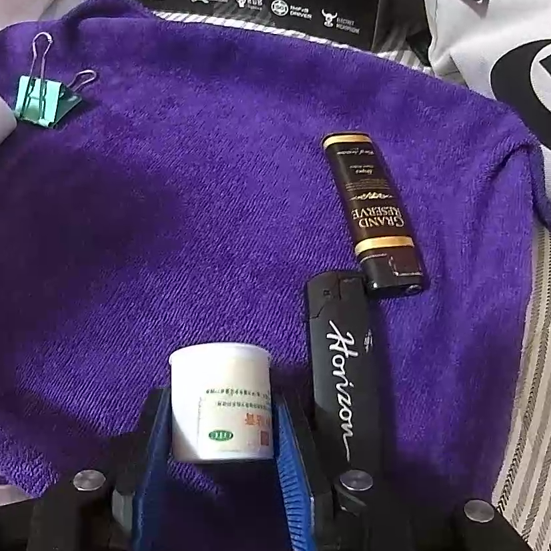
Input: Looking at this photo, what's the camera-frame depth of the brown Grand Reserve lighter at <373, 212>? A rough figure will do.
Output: 146 millimetres
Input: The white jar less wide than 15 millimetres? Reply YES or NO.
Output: NO
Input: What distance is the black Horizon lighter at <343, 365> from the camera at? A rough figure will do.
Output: 121 millimetres
